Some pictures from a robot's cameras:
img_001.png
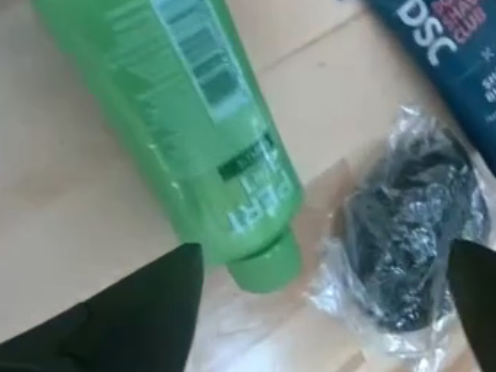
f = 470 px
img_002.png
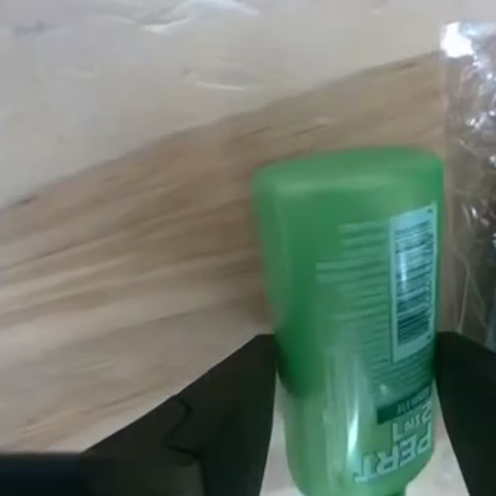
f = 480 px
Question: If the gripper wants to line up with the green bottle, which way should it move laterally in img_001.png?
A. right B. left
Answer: B

